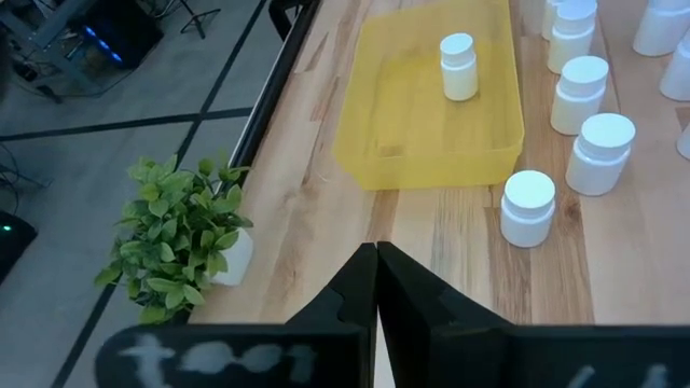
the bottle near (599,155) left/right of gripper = right
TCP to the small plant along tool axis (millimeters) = 201
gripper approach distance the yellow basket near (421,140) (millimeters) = 326
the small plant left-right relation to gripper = left
